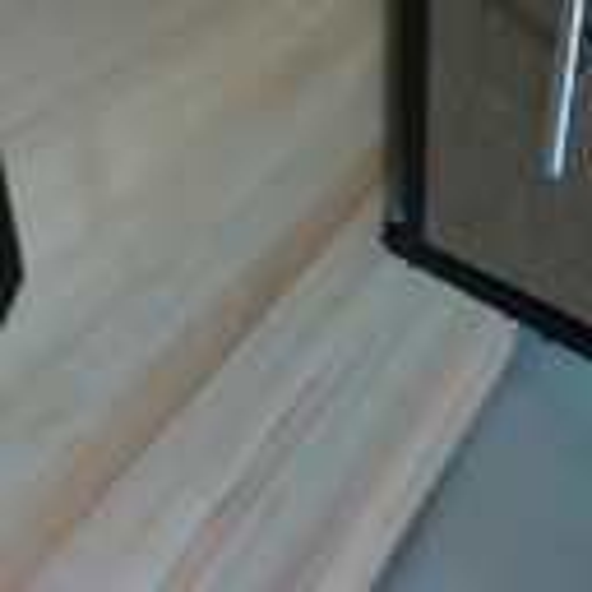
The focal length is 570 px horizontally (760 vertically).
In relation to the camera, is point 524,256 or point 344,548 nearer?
point 524,256

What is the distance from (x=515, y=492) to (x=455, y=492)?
0.242ft

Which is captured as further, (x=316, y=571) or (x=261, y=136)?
(x=316, y=571)

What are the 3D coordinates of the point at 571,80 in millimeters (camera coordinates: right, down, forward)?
(141, -82, 297)

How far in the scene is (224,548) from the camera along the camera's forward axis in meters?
0.40

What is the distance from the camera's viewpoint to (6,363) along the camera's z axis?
0.25 m

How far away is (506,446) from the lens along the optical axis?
746 millimetres

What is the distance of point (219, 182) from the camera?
30.9cm

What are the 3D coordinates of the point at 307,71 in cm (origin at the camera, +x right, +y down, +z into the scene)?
(0.6, -9.9, 33.8)

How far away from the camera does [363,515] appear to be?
56.4cm

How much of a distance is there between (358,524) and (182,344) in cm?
30.8

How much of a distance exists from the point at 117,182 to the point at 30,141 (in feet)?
0.14

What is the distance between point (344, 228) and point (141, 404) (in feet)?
0.57

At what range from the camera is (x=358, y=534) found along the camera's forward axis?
1.856ft

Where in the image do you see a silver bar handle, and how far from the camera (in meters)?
(561, 94), 0.298 meters

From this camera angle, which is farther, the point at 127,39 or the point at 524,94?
the point at 524,94

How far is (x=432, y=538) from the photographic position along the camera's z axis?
0.67m

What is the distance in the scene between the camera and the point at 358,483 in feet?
1.77
